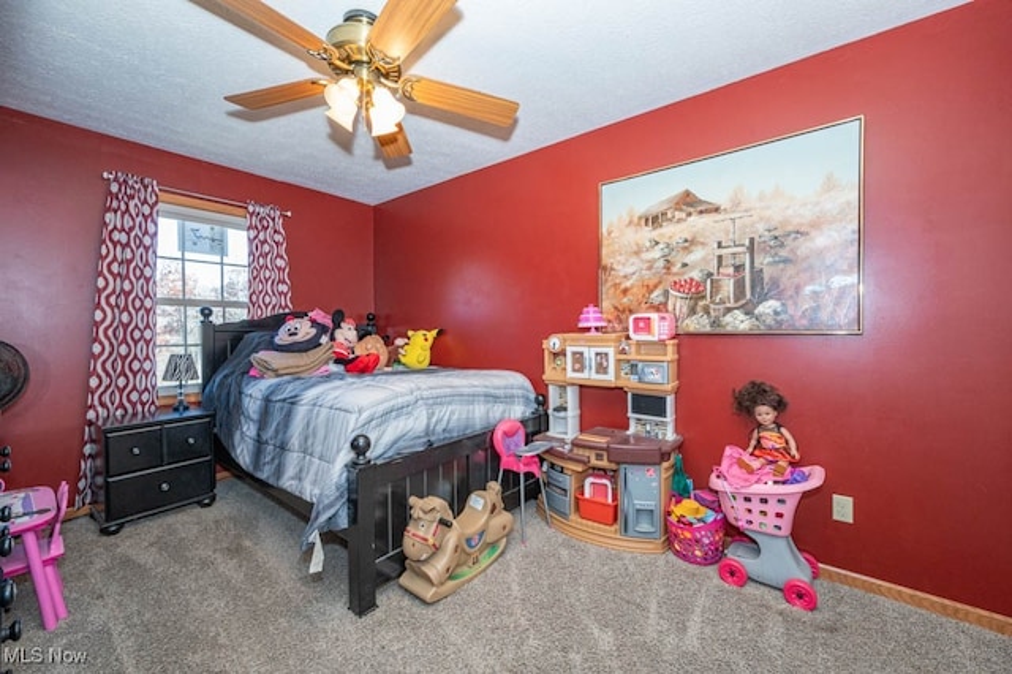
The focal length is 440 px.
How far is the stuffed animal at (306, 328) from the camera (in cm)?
289.8
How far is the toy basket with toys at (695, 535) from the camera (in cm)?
216.4
